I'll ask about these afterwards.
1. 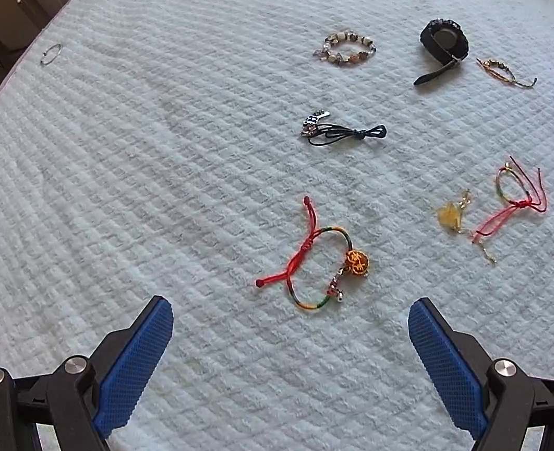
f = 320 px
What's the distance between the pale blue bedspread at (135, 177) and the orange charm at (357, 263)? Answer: About 9 inches, straight-line.
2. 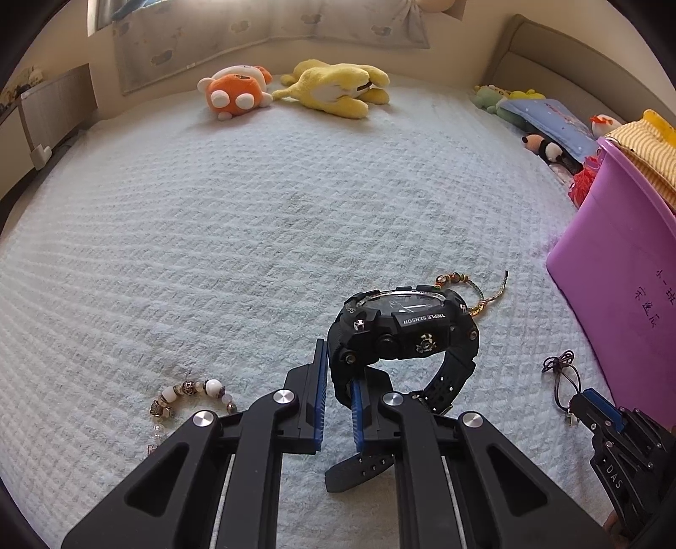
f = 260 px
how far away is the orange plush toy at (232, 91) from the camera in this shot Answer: Its depth is about 13 inches.
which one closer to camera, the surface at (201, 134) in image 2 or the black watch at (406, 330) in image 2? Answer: The black watch at (406, 330) in image 2 is nearer.
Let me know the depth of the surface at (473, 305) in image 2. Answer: 8 inches.
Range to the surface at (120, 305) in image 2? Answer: It's about 6 inches away.
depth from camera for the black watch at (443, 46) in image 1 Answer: It's roughly 14 inches from the lens.
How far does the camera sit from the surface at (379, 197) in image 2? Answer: Around 11 inches.
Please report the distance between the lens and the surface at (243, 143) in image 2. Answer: 13 inches.
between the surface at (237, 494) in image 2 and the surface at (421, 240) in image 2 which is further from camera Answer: It's the surface at (421, 240) in image 2.
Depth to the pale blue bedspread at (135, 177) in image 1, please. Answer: That's 12 inches.
